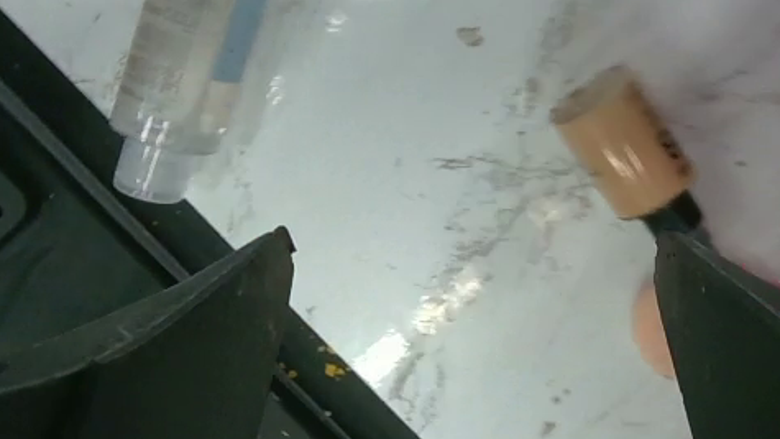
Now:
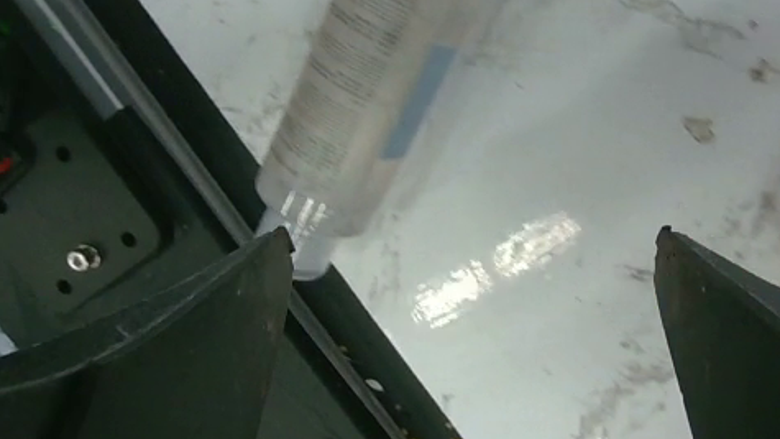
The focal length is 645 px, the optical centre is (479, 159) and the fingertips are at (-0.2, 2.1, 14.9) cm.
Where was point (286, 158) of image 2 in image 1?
[133, 89]
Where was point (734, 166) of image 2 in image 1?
[502, 61]
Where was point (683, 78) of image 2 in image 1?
out of view
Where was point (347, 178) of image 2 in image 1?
[186, 96]
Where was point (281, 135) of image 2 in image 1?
[127, 72]
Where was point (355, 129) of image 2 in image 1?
[187, 53]
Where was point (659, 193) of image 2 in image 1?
[452, 92]
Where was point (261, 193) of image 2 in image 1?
[117, 127]
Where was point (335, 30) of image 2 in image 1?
out of view
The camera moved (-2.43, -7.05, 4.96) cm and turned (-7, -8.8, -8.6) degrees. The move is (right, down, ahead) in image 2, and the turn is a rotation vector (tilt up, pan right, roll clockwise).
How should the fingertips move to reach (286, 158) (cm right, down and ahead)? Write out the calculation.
In image 1: (133, 89)
Lens distortion: small
Corrected for the turn = (133, 89) rotated by (7, 8.8, 8.6) degrees = (264, -27)
Parallax in y = -27 - 158 = -185 px
Pixels from centre = -27 - 159 = -186 px
Depth = (focal length · move down - pixels from centre · move ahead) / parallax = (645 · (-7.05) - (-186) · 4.96) / (-185) = (-4547.25 - (-922.56)) / (-185) = -3624.69 / (-185) = 19.6 cm
Right of the camera = (x - centre x) · depth / focal length = (286 - 479) · 19.6 / 645 = -5.9 cm
Down from the camera = (y - centre y) · depth / focal length = (158 - 159) · 19.6 / 645 = 0.0 cm
From the fingertips = (right, down, depth) - fingertips = (-5.9, 0.0, 19.6) - (-0.2, 2.1, 14.9) = (-5.7, -2.1, 4.7) cm
Would the fingertips close on that exact spot? no
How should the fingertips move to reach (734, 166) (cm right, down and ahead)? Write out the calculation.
In image 1: (502, 61)
Lens distortion: small
Corrected for the turn = (502, 61) rotated by (7, 8.8, 8.6) degrees = (626, -12)
Parallax in y = -12 - 166 = -178 px
Pixels from centre = -12 - 159 = -171 px
Depth = (focal length · move down - pixels from centre · move ahead) / parallax = (645 · (-7.05) - (-171) · 4.96) / (-178) = (-4547.25 - (-848.16)) / (-178) = -3699.09 / (-178) = 20.8 cm
Right of the camera = (x - centre x) · depth / focal length = (734 - 479) · 20.8 / 645 = 8.2 cm
Down from the camera = (y - centre y) · depth / focal length = (166 - 159) · 20.8 / 645 = 0.2 cm
From the fingertips = (right, down, depth) - fingertips = (8.2, 0.2, 20.8) - (-0.2, 2.1, 14.9) = (8.4, -1.9, 5.9) cm
Would the fingertips close on that exact spot? no
